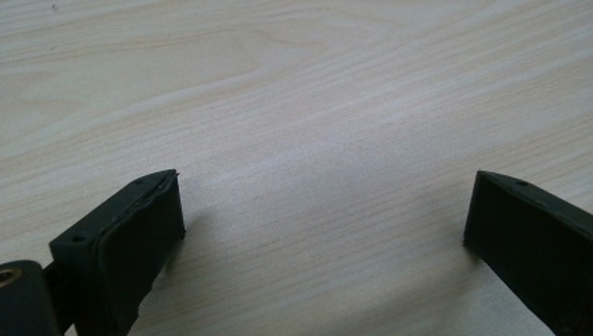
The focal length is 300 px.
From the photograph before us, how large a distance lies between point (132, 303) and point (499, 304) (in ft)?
0.34

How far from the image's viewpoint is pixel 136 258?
0.07 metres

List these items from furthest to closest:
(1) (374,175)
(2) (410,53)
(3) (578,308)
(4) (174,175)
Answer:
(2) (410,53) > (1) (374,175) > (4) (174,175) > (3) (578,308)

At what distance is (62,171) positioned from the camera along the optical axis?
112 millimetres

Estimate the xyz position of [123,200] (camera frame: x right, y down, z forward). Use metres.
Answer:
(-0.040, 0.008, 0.070)

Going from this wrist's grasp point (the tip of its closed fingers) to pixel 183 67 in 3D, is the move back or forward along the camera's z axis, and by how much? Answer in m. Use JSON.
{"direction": "forward", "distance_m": 0.020}

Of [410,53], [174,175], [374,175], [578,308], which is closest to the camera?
[578,308]

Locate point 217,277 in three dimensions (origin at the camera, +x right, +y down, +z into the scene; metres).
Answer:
(-0.025, 0.035, 0.096)

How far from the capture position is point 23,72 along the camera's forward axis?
0.13 meters

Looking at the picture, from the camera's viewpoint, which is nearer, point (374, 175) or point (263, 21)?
point (374, 175)

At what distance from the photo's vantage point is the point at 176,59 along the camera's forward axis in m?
0.14

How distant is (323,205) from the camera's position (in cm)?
10.6

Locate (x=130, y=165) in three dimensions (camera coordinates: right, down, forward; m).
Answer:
(-0.062, -0.001, 0.113)

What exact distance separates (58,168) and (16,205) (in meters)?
0.02

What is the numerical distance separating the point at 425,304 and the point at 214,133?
9.4 centimetres

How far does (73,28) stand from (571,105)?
0.23 metres

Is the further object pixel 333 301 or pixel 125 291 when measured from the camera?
pixel 333 301

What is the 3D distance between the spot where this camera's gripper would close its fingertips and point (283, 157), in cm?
1.9

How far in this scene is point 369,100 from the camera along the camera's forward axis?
0.412 feet

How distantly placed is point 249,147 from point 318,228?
4.0 centimetres

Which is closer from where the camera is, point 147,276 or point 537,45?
point 147,276

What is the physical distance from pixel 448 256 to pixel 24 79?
184 mm

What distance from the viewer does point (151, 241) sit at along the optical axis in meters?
0.07

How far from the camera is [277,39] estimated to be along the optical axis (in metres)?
0.14

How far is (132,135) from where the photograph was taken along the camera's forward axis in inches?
4.68

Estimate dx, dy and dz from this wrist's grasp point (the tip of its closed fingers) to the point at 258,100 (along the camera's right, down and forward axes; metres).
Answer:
(-0.026, -0.036, 0.012)

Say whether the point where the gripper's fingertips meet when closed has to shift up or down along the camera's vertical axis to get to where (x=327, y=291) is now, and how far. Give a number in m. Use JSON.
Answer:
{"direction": "down", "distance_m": 0.031}
